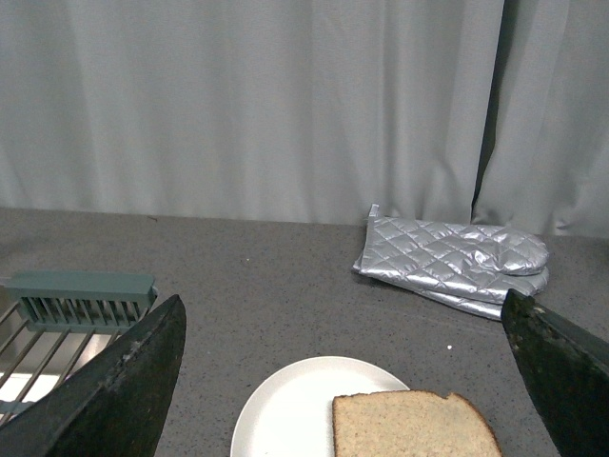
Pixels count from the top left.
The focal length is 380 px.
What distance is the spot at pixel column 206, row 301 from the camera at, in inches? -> 19.4in
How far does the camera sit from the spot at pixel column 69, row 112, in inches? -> 23.0in
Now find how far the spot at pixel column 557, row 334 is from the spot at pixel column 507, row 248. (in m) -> 0.524m
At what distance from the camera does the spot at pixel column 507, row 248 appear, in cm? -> 54.4cm
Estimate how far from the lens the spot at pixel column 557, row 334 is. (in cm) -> 7.9cm
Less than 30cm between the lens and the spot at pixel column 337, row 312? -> no
